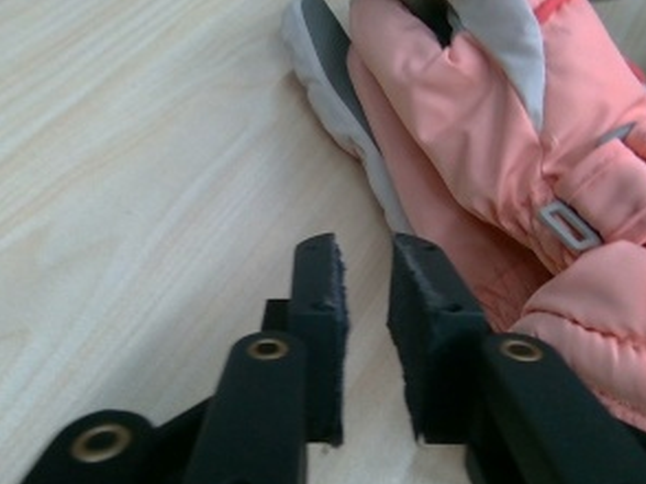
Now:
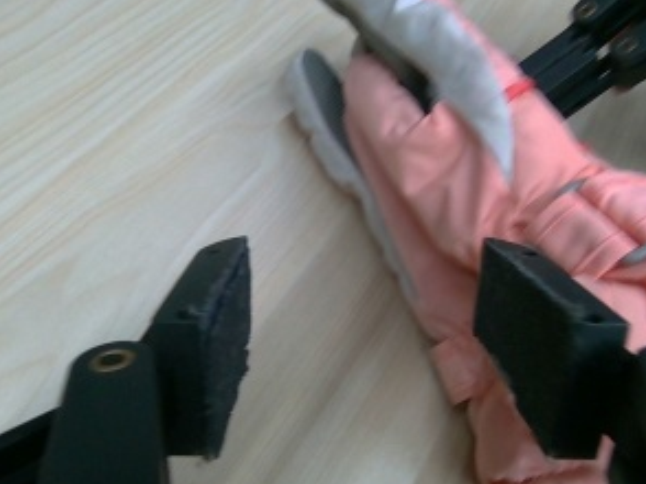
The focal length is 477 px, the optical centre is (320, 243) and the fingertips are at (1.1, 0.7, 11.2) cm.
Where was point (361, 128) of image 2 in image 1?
[367, 66]
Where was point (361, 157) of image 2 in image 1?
[366, 102]
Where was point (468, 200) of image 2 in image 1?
[491, 148]
